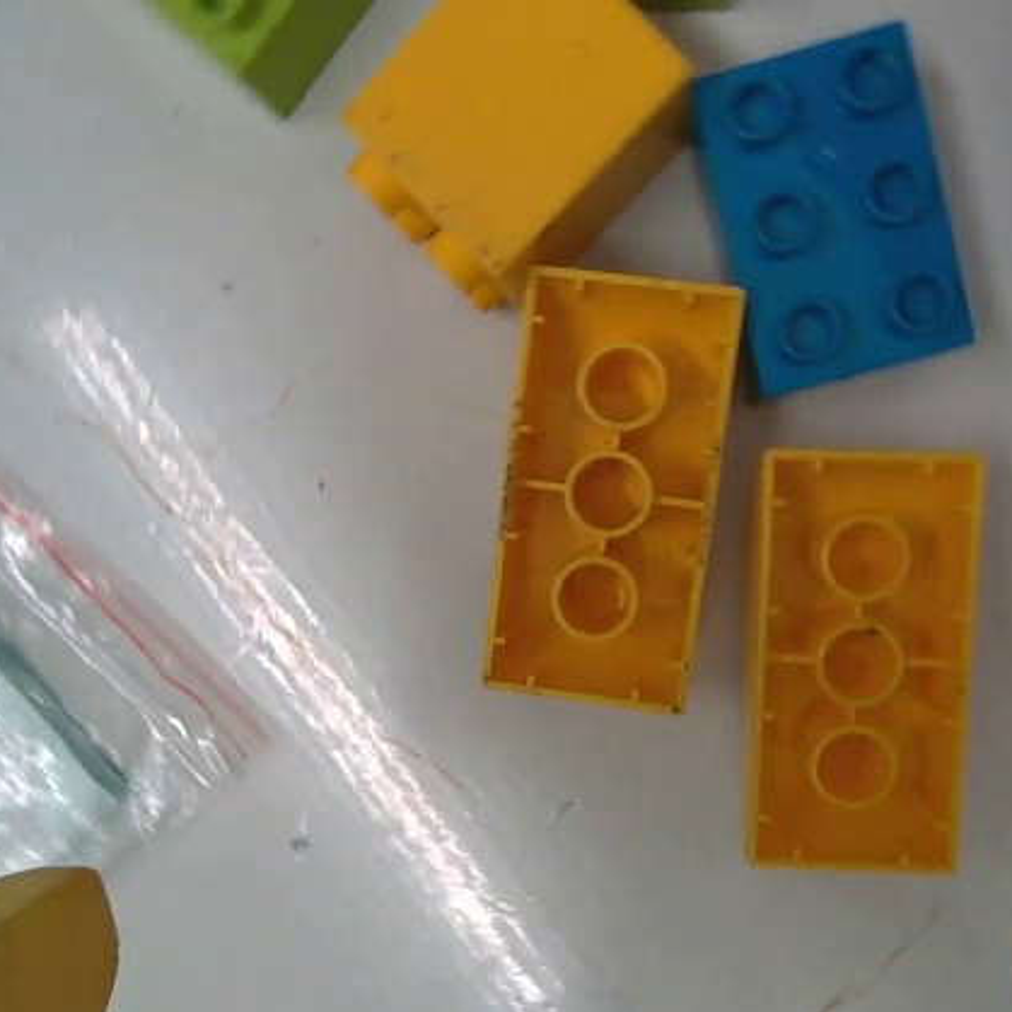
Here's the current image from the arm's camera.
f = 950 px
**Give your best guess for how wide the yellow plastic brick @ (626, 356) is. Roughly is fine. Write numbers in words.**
three centimetres

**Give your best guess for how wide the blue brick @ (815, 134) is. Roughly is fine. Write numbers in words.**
three centimetres

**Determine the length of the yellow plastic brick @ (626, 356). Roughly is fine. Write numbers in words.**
six centimetres

